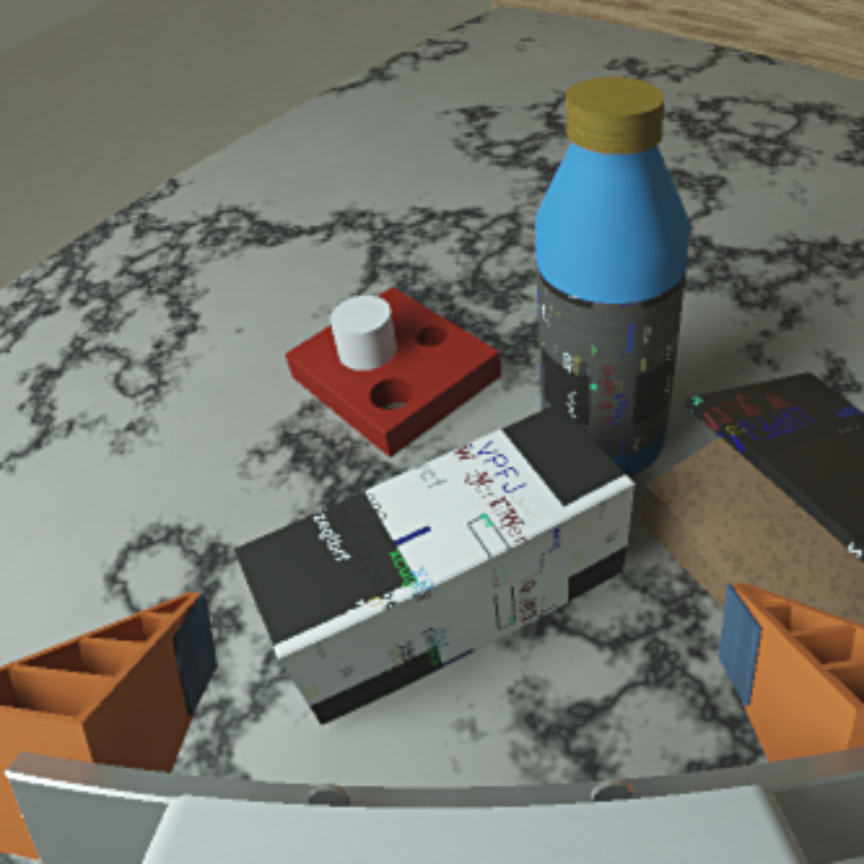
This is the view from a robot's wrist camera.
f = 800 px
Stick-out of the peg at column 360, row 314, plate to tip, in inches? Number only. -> 0.8
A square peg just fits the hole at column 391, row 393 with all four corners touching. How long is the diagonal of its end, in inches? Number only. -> 0.8
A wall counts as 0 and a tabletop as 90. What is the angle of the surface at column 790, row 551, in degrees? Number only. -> 90
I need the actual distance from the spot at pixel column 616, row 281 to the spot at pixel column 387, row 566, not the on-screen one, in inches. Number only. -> 4.4
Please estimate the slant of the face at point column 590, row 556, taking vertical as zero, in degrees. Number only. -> 0
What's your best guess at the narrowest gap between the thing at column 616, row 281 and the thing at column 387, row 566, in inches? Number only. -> 0.5
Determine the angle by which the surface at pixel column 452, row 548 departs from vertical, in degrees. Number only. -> 90
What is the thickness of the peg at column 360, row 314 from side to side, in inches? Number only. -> 1.0
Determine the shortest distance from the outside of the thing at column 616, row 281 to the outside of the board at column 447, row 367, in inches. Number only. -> 1.2
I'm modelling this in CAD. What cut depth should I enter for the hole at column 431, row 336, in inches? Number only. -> 0.3
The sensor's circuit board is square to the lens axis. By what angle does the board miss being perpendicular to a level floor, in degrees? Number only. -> 47
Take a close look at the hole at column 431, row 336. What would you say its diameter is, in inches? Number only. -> 0.6
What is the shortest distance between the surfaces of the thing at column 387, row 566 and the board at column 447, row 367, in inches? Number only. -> 2.1
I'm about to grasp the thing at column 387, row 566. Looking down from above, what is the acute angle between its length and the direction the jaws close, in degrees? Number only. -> 27
